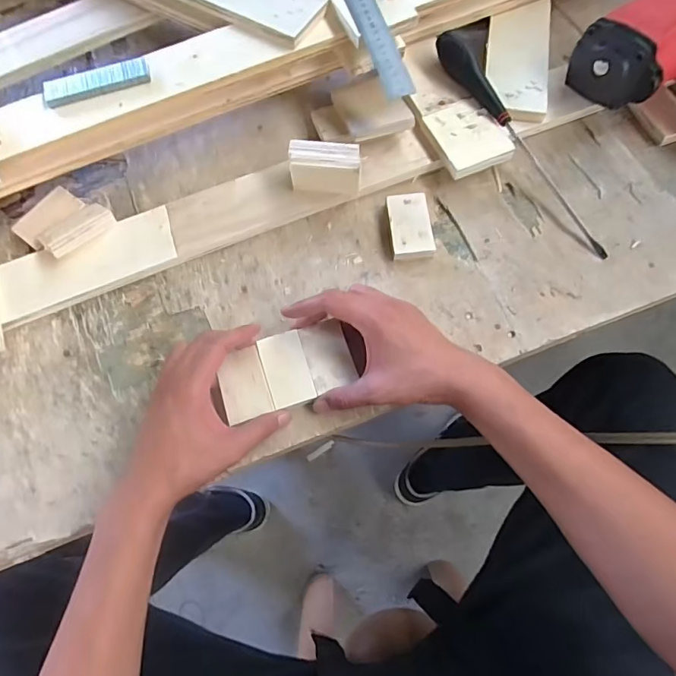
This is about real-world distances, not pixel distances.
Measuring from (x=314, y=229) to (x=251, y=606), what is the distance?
0.95m

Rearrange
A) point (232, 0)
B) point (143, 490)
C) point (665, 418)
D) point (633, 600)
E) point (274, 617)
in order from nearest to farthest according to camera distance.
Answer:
point (633, 600), point (143, 490), point (232, 0), point (665, 418), point (274, 617)

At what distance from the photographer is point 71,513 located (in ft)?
1.53

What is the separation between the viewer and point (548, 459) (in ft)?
1.18

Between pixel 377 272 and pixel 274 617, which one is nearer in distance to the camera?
pixel 377 272

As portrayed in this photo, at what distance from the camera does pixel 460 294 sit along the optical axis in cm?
50.3

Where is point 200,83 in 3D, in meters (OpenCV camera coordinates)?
(-0.150, -0.279, 0.515)

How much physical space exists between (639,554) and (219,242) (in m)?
0.48

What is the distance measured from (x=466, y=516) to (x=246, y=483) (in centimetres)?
57.7

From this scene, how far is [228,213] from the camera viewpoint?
0.55 meters

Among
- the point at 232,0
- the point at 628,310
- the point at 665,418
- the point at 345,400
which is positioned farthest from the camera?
the point at 665,418

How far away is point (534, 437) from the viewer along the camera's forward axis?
366 millimetres

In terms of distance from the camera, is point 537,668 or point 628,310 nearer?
point 537,668

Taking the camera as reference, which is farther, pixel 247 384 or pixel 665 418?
pixel 665 418

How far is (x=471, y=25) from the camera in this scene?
0.61m

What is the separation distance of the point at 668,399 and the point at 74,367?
0.72 m

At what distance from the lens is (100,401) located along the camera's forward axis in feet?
1.67

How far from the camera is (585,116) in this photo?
23.07 inches

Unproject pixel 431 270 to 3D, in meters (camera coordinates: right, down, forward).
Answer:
(0.102, -0.074, 0.514)

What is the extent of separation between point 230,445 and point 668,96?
65.8cm

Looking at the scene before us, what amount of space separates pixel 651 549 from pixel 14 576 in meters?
0.62

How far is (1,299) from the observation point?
1.768ft

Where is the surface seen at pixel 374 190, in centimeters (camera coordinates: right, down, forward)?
(4.3, -17.2, 54.8)
